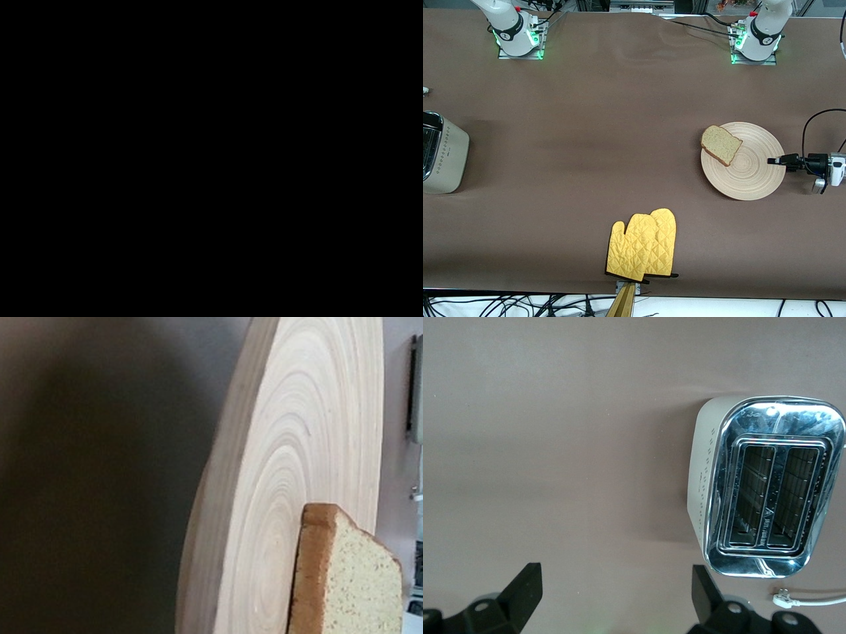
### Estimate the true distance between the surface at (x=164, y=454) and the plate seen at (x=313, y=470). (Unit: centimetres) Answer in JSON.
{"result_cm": 7}

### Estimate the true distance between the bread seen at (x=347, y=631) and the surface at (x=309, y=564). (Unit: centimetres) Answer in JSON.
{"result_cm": 5}

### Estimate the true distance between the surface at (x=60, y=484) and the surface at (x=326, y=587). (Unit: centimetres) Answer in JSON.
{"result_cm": 13}

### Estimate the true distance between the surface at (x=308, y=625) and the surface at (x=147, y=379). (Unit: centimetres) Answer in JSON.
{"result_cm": 13}

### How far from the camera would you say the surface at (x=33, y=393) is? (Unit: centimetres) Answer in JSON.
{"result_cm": 16}

